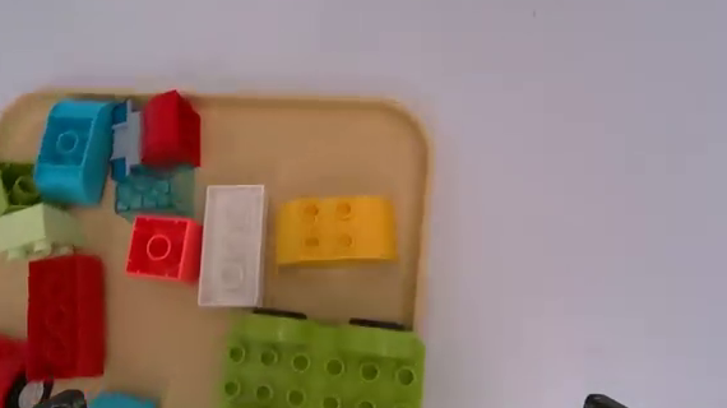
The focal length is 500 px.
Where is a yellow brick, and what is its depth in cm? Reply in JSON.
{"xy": [334, 232], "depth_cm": 24.4}
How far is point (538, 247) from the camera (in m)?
0.250
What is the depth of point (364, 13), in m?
0.293
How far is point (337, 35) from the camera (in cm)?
29.3
